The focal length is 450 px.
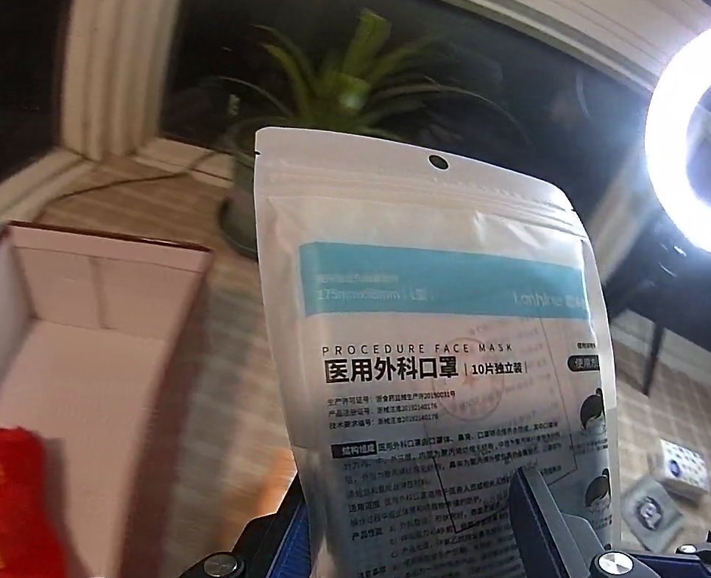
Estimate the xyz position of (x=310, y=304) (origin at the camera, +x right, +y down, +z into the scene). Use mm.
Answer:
(-11, 4, 112)

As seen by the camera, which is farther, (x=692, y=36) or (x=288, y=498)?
(x=692, y=36)

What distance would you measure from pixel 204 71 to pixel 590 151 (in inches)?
20.38

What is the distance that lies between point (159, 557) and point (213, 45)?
58.3 centimetres

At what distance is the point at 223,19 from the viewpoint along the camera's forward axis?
0.51 metres

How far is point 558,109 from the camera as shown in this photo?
478 mm

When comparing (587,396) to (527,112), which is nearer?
(587,396)

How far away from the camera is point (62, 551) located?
20.8cm

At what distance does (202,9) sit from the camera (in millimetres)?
504

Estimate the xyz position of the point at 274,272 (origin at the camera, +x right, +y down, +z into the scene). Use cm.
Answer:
(-2.1, -0.5, 11.5)

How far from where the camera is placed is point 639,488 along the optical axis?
0.35 meters

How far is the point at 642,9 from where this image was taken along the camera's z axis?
34.1 centimetres

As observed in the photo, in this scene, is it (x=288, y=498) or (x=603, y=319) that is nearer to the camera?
(x=288, y=498)

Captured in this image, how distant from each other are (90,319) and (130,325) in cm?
4.0

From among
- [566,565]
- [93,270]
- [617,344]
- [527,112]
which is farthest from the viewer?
[617,344]

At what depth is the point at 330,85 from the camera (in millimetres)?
416

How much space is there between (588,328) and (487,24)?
0.45m

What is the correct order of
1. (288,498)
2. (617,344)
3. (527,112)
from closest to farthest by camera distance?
(288,498) < (527,112) < (617,344)

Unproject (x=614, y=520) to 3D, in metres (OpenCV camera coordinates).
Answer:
(0.086, 0.076, 0.120)

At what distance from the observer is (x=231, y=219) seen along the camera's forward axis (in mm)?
489

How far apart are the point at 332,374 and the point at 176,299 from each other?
26.6cm

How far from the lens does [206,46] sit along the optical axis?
1.755ft

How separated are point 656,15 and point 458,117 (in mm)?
271
